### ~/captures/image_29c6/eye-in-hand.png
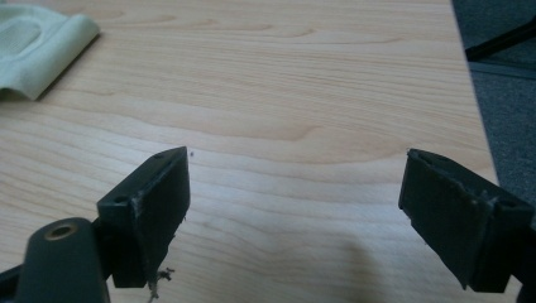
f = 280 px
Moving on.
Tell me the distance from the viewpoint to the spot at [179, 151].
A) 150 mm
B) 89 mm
B) 89 mm

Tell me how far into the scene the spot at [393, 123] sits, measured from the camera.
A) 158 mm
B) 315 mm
A) 158 mm

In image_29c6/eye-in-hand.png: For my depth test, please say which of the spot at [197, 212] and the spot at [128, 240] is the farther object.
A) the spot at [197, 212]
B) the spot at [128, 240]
A) the spot at [197, 212]

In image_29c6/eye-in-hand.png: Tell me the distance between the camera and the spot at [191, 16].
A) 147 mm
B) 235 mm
B) 235 mm

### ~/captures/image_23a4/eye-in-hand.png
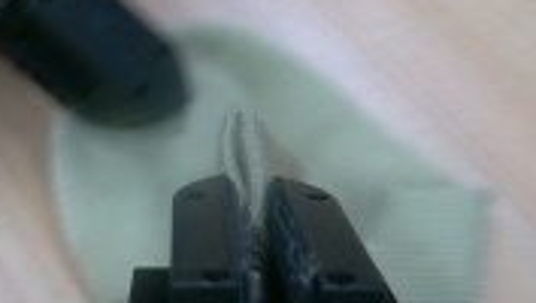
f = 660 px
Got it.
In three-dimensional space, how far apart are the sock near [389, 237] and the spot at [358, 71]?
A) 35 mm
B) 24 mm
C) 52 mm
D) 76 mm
C) 52 mm

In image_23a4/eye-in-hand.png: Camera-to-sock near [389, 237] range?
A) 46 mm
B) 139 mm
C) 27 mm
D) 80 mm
B) 139 mm

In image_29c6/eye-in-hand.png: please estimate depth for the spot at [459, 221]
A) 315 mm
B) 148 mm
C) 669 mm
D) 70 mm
D) 70 mm

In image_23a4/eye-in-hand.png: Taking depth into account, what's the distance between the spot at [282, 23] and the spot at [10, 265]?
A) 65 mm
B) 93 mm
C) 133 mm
B) 93 mm

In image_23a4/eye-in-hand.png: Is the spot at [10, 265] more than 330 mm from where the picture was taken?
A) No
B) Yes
A) No

